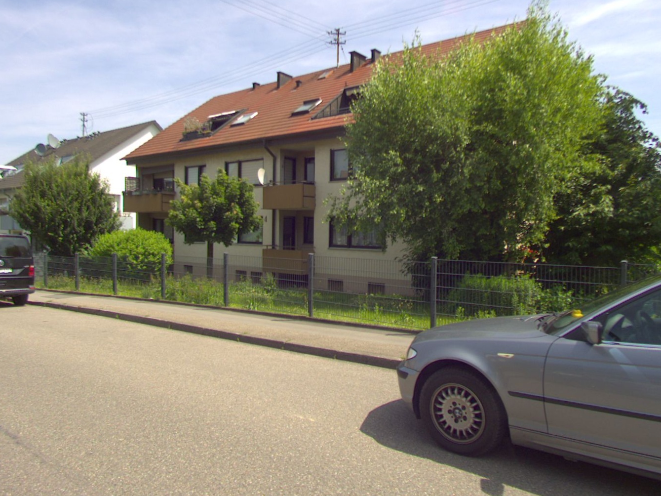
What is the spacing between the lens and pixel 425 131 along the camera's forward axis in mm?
11961

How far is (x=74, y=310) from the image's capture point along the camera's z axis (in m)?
11.9

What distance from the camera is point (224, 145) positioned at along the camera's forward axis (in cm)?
2293

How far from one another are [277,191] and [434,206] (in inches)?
400

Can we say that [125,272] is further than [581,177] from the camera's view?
Yes

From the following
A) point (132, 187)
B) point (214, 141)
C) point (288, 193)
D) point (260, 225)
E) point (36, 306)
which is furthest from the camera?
point (132, 187)

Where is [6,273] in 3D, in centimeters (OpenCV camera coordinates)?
(-857, 65, 1268)

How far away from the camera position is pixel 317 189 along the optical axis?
67.0 ft

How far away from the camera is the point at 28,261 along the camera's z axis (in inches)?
516

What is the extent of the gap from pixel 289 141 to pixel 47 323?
42.5ft

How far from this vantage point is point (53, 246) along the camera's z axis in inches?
879

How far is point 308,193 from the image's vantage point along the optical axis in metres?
20.2

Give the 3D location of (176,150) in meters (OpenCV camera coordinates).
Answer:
(-8.11, -4.99, 25.49)

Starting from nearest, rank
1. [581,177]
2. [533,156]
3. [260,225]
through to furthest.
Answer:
[533,156] → [581,177] → [260,225]

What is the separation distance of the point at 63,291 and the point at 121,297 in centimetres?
359

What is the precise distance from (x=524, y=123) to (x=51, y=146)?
4187 cm

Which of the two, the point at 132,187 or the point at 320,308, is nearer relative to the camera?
the point at 320,308

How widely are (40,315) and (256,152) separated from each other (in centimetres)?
1305

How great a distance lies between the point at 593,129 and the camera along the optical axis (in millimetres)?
12865

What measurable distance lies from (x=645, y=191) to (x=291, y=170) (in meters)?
14.7

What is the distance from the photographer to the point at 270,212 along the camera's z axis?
22108 mm

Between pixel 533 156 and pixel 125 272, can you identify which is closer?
pixel 533 156

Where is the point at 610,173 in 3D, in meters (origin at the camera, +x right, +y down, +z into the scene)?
(6.63, -1.71, 11.94)
